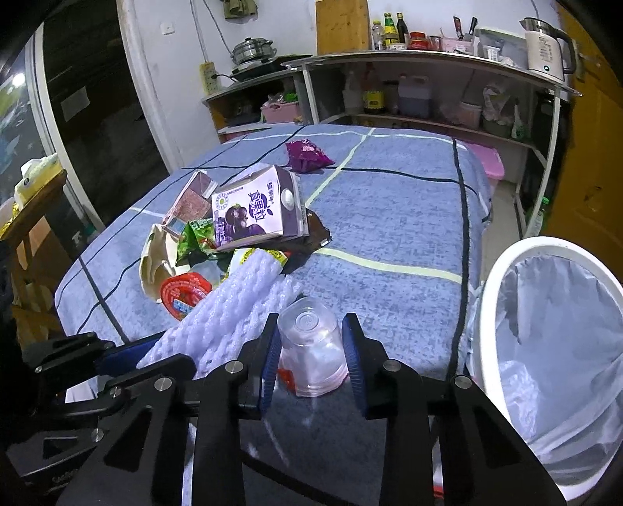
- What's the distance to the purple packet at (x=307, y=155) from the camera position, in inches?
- 11 inches
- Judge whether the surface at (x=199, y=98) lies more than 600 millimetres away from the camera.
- yes
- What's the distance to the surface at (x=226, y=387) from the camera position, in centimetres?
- 7 centimetres
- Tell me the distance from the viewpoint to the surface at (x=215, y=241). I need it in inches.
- 7 inches
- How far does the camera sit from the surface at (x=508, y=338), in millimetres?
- 201 millimetres
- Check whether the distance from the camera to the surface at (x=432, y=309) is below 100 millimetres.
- no
